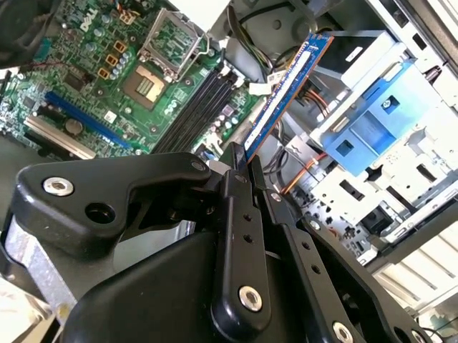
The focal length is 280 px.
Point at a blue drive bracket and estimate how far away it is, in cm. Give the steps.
Position in the image: (393, 105)
Opposite edges: (363, 100), (397, 139)
Span in pixels = sqrt((397 - 363)**2 + (139 - 100)**2) = 52 px
Physical span ~ 4.1 cm
Depth = focal length * physical span / span in pixels = 280 * 4.1 / 52 = 22.1 cm
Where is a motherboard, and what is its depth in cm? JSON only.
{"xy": [117, 73], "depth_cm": 32.4}
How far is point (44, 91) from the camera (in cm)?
33.7
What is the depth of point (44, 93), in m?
0.339
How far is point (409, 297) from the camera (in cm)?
54.8
